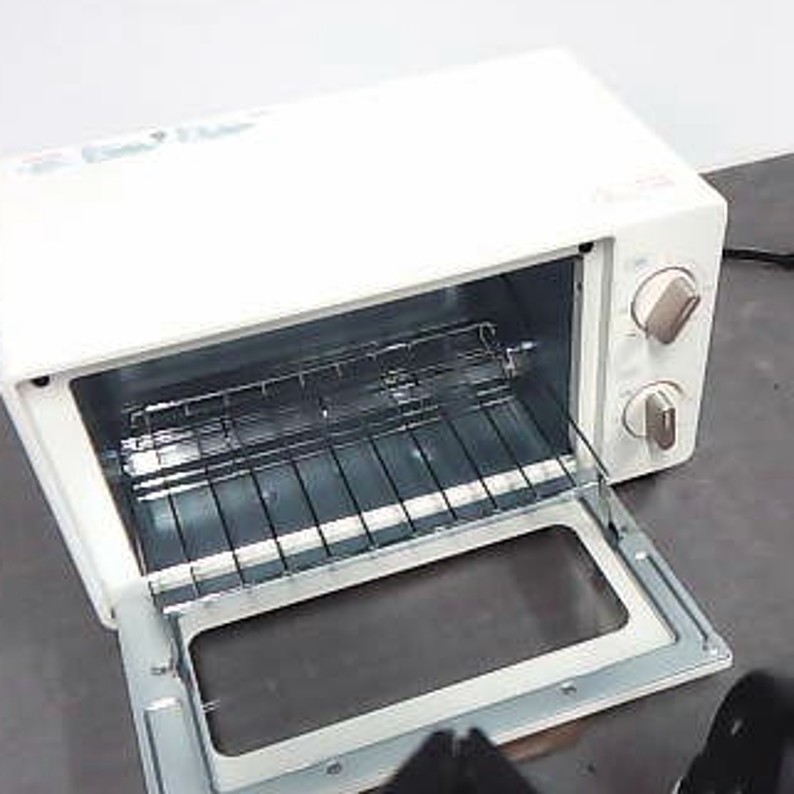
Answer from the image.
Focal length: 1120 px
how wide would u say the cream-white toaster oven is
A rough figure will do.

around 357 millimeters

Give the depth of the cream-white toaster oven relative to the camera. A rough figure will do.

around 565 millimeters

